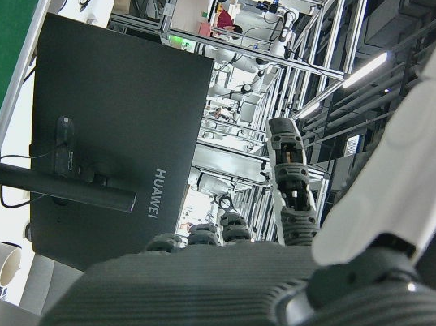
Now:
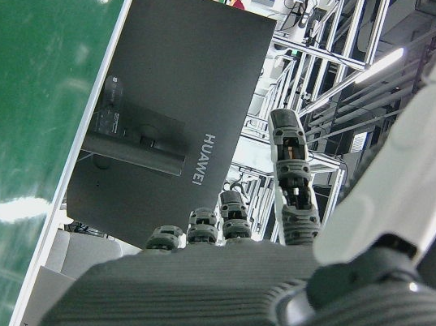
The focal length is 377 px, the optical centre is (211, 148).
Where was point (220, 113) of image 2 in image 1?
[168, 148]
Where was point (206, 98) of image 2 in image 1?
[154, 135]
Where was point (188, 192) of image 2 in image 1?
[145, 225]
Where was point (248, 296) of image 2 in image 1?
on the gripper
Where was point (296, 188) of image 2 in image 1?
moved
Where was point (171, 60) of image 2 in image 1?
[118, 100]
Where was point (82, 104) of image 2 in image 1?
out of view
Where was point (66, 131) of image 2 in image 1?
out of view
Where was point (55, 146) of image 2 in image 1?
out of view
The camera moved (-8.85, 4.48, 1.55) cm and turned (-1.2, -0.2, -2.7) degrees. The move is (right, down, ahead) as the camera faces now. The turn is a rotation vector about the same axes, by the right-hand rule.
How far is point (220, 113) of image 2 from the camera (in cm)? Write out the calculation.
Match in image 1: (168, 148)
Lens distortion: small
With the camera's turn undone = (168, 148) rotated by (1.2, 0.2, 2.7) degrees = (170, 138)
Disparity in x = 170 - 220 = -50 px
Pixels from centre = 170 - 211 = -41 px
Depth = (focal length * move right - pixels from centre * move ahead) / disparity = (377 * (-8.85) - (-41) * 1.55) / (-50) = (-3336.45 - (-63.55)) / (-50) = -3272.9 / (-50) = 65.5 cm
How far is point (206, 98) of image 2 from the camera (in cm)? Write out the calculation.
Match in image 1: (154, 135)
Lens distortion: small
With the camera's turn undone = (154, 135) rotated by (1.2, 0.2, 2.7) degrees = (156, 124)
Disparity in x = 156 - 206 = -50 px
Pixels from centre = 156 - 211 = -55 px
Depth = (focal length * move right - pixels from centre * move ahead) / disparity = (377 * (-8.85) - (-55) * 1.55) / (-50) = (-3336.45 - (-85.25)) / (-50) = -3251.2 / (-50) = 65.0 cm
